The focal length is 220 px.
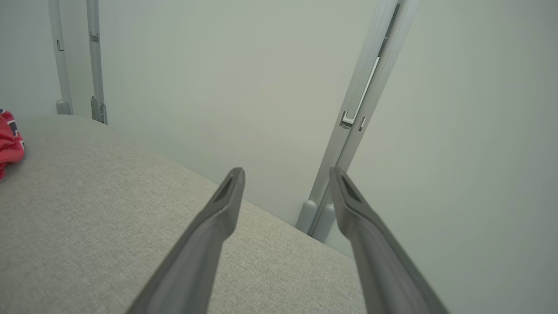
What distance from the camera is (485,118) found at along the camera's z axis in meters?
0.38

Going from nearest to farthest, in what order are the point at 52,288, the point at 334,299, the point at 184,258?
the point at 184,258
the point at 52,288
the point at 334,299

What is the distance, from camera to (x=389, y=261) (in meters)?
0.06

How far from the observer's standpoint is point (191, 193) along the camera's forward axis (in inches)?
12.20

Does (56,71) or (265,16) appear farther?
(56,71)

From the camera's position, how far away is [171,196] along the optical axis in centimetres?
29.1

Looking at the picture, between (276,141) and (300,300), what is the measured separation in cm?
40.2

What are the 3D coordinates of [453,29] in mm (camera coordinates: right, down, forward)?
(308, -223, 366)

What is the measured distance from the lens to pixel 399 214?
0.49 meters

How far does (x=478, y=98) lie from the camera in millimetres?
375

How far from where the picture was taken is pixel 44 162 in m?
0.28

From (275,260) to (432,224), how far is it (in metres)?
0.41

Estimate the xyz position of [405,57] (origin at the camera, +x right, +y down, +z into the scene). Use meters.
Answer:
(0.243, -0.189, 0.408)

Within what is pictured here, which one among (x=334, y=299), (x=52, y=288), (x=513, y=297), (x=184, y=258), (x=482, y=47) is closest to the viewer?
(x=184, y=258)

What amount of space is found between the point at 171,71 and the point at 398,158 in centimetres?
67.7

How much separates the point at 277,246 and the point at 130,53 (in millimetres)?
815

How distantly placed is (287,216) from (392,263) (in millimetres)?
570

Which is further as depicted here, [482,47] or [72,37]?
[72,37]

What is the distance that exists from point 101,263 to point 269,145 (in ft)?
1.42

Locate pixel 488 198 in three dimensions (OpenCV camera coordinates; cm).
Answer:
(41.0, 8.3, 40.6)

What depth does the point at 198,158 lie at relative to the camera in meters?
0.70

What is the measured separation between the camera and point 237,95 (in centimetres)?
57.6

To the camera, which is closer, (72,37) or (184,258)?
(184,258)
